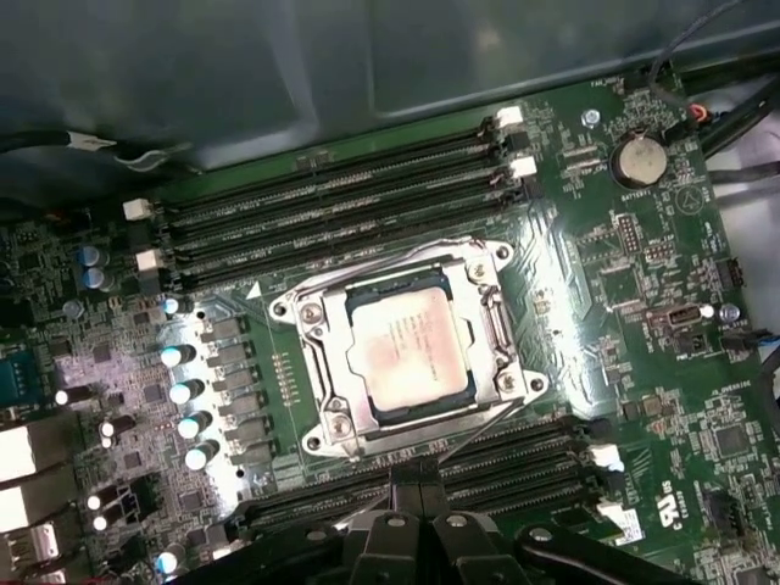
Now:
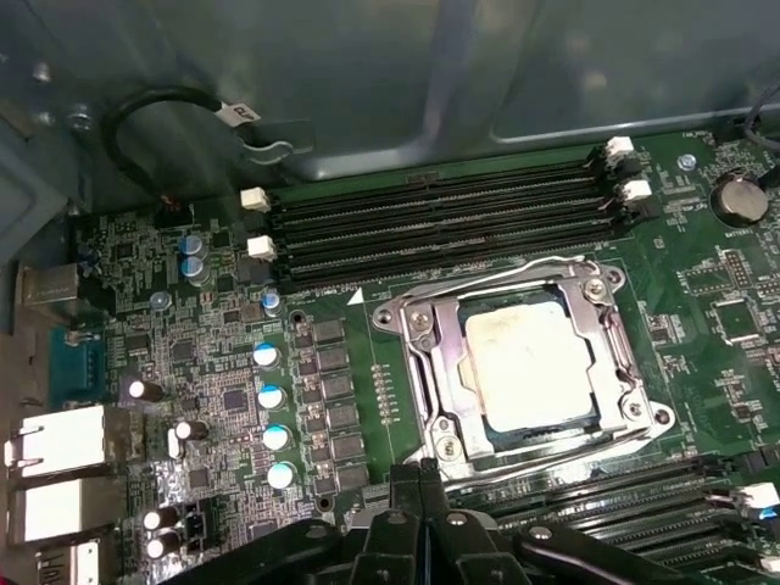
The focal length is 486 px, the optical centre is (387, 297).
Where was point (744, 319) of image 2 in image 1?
[627, 286]
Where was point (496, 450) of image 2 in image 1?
[381, 425]
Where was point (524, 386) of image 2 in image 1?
[407, 369]
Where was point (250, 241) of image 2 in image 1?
[138, 257]
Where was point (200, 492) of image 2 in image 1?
[135, 472]
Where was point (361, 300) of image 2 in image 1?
[258, 293]
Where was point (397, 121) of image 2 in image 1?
[269, 116]
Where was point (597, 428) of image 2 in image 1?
[473, 401]
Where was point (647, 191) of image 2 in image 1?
[532, 168]
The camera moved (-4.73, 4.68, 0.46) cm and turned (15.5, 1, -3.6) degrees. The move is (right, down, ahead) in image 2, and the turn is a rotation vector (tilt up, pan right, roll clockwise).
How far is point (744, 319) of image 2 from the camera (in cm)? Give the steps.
Same point in image 1: (627, 286)
Lens distortion: small
With the camera's turn undone = (627, 286) rotated by (-15.5, -1, 3.6) degrees = (621, 435)
Parallax in x = 621 - 744 = -123 px
Pixels from centre = 621 - 387 = 234 px
Depth = (focal length * move right - pixels from centre * move ahead) / parallax = (486 * (-4.73) - 234 * 0.46) / (-123) = (-2298.78 - 107.64) / (-123) = -2406.42 / (-123) = 19.6 cm
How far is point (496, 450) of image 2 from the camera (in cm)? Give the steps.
Same point in image 1: (381, 425)
Lens distortion: small
With the camera's turn undone = (381, 425) rotated by (-15.5, -1, 3.6) degrees = (358, 579)
Parallax in x = 358 - 496 = -138 px
Pixels from centre = 358 - 387 = -29 px
Depth = (focal length * move right - pixels from centre * move ahead) / parallax = (486 * (-4.73) - (-29) * 0.46) / (-138) = (-2298.78 - (-13.34)) / (-138) = -2285.44 / (-138) = 16.6 cm
